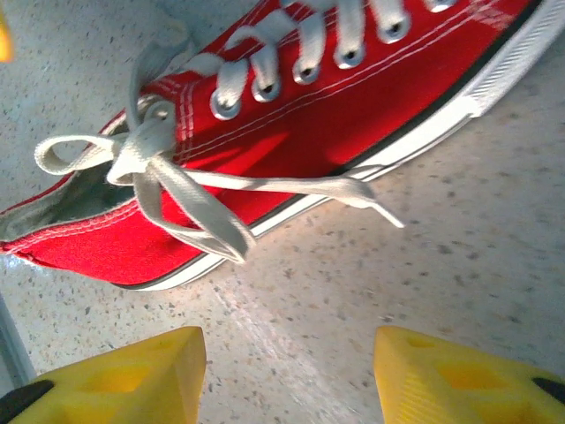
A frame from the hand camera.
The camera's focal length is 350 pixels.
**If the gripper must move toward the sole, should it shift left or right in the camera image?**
right

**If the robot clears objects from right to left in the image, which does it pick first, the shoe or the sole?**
the sole

